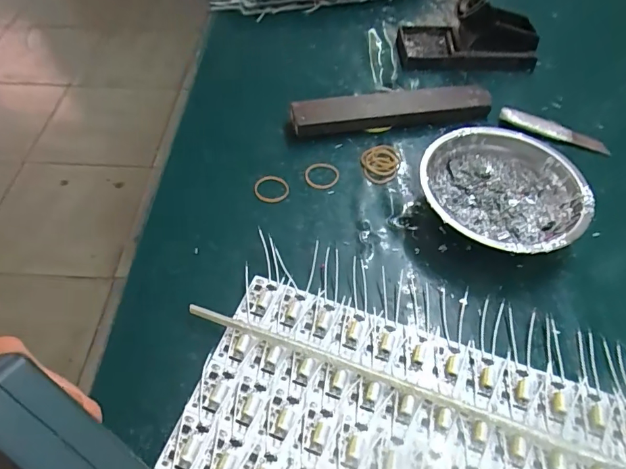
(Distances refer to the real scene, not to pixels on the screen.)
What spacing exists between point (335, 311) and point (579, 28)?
1.657 ft

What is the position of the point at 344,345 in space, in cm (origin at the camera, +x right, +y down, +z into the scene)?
(2.1, 7.5, 30.6)

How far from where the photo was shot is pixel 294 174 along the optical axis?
39.9 centimetres

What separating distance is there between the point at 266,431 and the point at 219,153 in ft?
0.787

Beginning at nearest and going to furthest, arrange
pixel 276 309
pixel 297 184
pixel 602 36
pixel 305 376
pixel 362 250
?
pixel 305 376 < pixel 276 309 < pixel 362 250 < pixel 297 184 < pixel 602 36

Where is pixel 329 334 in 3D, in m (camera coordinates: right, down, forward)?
(0.011, 0.068, 0.308)

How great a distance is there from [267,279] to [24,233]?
1.207 metres

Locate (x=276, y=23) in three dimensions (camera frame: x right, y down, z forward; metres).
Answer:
(-0.046, -0.262, 0.559)

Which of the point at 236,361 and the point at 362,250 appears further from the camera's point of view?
the point at 362,250

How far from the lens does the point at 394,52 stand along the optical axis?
526 mm

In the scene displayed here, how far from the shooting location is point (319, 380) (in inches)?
11.45

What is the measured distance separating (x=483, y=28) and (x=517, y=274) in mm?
293

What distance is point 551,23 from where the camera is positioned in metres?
0.561

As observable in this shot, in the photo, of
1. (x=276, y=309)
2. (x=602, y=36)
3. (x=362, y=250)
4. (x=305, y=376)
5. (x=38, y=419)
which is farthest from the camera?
(x=602, y=36)

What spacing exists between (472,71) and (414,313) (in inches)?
12.20

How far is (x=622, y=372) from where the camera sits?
0.299 meters

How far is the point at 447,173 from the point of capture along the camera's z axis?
1.278ft

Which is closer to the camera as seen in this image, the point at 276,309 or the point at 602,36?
the point at 276,309

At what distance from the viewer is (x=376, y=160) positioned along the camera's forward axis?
16.11 inches

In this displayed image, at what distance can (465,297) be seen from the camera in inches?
12.97

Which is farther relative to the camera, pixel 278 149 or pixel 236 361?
pixel 278 149

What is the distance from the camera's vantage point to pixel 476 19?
484 mm

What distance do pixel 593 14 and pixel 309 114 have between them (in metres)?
0.428
